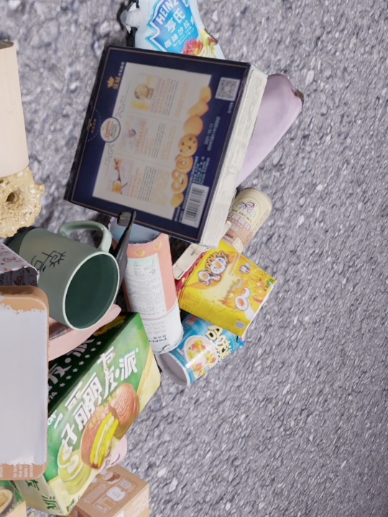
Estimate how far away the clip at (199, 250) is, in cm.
85.1
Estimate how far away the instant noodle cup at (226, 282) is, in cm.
92.3
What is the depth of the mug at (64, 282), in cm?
69.3
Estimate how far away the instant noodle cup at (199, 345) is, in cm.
99.3
